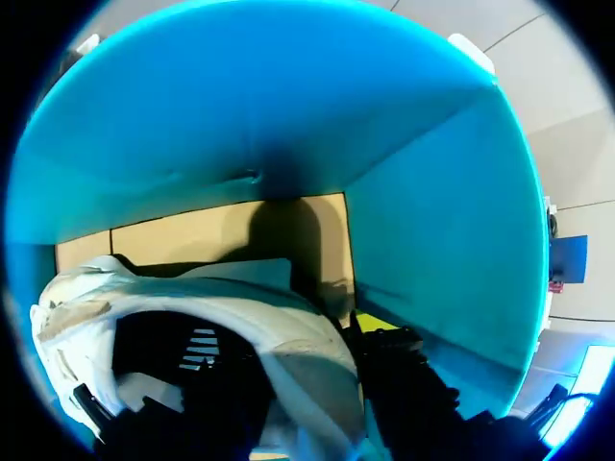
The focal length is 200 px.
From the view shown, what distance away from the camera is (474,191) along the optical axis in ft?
0.169

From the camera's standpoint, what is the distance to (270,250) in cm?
14.1

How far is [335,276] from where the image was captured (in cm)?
15.3

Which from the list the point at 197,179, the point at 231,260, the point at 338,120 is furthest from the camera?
the point at 231,260

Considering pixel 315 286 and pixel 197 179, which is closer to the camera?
pixel 197 179

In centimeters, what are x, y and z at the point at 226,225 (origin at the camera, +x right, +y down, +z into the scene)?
(-6.8, -0.8, 13.4)

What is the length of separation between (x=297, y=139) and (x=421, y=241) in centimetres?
6.7

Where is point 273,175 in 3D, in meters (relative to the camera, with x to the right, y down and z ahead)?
(-0.024, -0.031, 0.098)

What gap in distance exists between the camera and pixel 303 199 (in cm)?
14.9

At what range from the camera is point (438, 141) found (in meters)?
0.061

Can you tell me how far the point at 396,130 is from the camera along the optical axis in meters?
0.066

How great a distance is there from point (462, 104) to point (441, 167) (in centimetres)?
2.7

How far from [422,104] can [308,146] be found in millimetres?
45

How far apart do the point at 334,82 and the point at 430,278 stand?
82 mm

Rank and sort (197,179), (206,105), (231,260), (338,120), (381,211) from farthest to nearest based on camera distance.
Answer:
(231,260) → (381,211) → (197,179) → (338,120) → (206,105)

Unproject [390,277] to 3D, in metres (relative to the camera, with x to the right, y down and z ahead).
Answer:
(0.040, 0.023, 0.109)

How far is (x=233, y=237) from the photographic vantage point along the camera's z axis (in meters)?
0.135

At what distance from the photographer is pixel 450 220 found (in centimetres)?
6.5

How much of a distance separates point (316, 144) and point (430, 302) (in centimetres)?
8.3

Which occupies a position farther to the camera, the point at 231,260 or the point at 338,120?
the point at 231,260

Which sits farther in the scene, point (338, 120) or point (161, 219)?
point (161, 219)

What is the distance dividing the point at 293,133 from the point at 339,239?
10.2 cm

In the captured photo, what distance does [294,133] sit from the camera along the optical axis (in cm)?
6.3
